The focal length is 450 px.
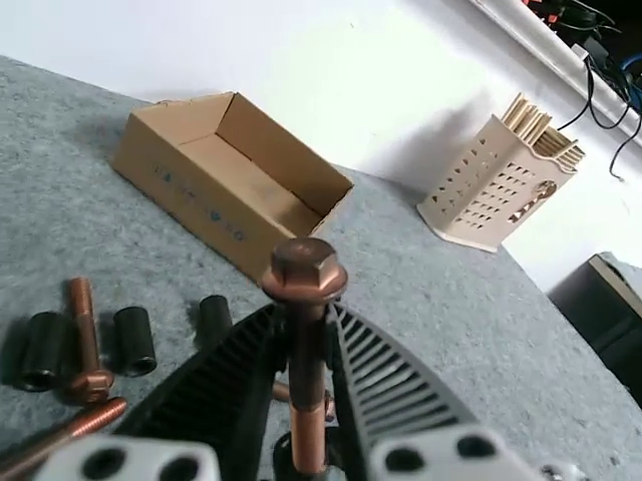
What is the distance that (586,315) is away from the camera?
1.23 metres

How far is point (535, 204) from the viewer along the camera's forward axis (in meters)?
0.65

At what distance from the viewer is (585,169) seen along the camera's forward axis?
849 millimetres

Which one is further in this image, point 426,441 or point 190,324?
point 190,324

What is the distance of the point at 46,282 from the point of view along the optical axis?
24.8cm

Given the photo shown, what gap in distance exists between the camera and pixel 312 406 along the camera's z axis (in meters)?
0.12

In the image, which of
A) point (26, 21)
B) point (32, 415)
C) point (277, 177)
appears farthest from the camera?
point (277, 177)

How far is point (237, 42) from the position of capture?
43.7 centimetres

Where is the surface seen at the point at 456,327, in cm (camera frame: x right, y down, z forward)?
(13.8, 8.8, 46.2)

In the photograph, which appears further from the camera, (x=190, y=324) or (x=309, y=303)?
(x=190, y=324)

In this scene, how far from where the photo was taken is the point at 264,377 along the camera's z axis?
0.10 metres

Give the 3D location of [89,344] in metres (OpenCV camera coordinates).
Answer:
(-0.115, 0.052, 0.226)

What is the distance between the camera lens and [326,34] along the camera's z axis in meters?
0.47

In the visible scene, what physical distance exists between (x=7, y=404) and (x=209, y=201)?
172mm

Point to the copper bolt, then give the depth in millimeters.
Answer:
[304,331], 113 millimeters

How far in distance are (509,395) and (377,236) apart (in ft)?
0.68

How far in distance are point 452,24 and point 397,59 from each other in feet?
0.24

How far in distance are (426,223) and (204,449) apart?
58.0cm
